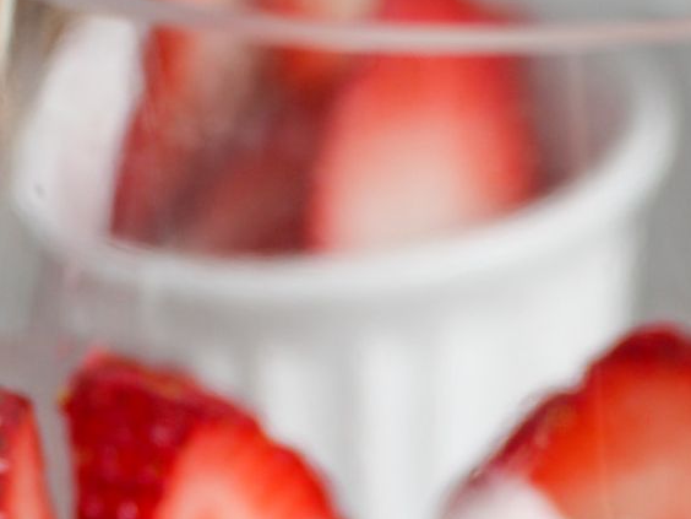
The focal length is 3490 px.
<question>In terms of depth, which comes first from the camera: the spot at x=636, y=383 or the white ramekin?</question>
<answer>the spot at x=636, y=383</answer>
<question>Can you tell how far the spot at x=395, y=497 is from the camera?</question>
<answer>14.5 in</answer>
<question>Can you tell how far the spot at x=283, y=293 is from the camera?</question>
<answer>13.8 in</answer>
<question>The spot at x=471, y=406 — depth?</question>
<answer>14.4 in</answer>
